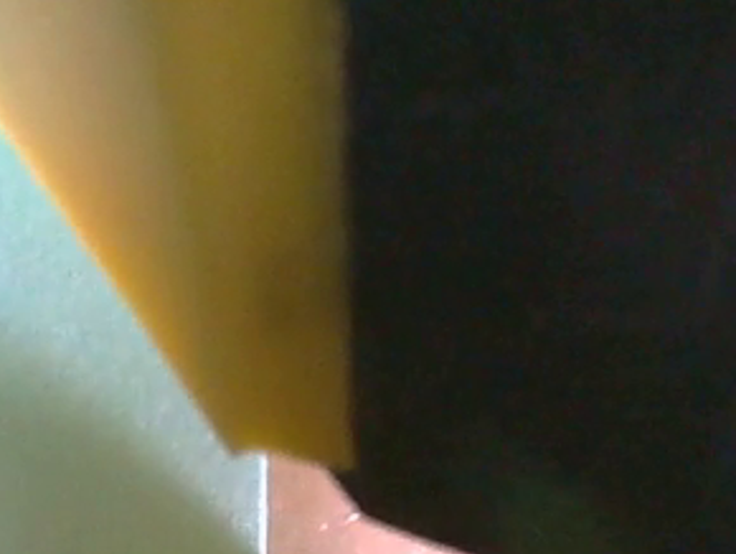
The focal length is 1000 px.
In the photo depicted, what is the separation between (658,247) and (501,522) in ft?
0.051

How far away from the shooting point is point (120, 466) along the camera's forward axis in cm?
7.1

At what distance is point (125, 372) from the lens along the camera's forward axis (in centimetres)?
7.0

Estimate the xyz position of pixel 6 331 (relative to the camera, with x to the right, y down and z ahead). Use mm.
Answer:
(-23, 3, 63)

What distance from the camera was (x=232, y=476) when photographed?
80 mm

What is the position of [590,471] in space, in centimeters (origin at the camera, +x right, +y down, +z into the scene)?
(0.8, 0.7, 3.8)

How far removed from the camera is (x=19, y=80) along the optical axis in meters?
0.043

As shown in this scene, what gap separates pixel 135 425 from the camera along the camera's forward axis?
0.071 meters

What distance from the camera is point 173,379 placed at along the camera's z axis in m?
0.073

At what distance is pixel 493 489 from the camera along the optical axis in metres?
0.041

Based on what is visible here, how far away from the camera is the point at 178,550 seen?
0.077 meters

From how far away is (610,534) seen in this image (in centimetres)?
4.0

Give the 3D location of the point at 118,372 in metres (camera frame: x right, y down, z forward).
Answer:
(-0.017, 0.007, 0.069)
